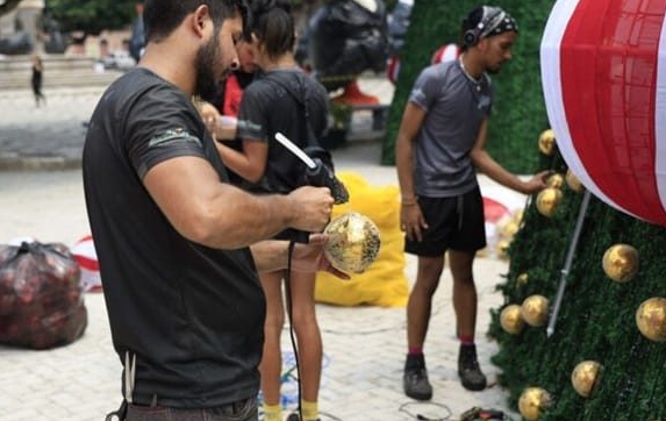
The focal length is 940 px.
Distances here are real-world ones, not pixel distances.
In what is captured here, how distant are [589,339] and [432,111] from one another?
4.81 feet

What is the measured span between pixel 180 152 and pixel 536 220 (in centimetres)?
349

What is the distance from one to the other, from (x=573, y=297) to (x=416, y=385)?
1.12 m

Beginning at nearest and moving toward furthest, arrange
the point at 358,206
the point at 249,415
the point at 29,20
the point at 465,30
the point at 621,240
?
the point at 249,415, the point at 621,240, the point at 465,30, the point at 358,206, the point at 29,20

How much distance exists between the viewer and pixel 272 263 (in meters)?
2.66

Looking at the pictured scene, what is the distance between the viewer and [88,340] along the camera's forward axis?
621 centimetres

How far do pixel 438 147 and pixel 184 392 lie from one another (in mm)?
2895

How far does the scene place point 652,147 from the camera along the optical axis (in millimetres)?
3102

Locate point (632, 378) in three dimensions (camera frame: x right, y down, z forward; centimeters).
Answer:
(112, 63, 358)

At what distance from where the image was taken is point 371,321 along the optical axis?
262 inches

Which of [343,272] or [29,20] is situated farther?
[29,20]

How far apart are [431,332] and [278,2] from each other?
2.84m

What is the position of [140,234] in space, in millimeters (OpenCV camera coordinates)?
(-452, 56, 2206)

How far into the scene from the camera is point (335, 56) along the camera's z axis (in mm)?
17685

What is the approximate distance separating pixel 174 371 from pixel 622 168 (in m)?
1.75

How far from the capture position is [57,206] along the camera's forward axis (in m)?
11.6

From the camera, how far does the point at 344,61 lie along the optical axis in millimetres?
17613

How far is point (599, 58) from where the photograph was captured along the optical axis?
10.3 ft

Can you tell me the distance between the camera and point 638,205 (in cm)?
333

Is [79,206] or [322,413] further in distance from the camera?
[79,206]

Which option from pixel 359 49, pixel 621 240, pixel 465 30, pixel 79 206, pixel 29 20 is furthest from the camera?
pixel 29 20

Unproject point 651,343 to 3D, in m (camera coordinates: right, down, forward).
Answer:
(1.18, 0.49, 3.54)
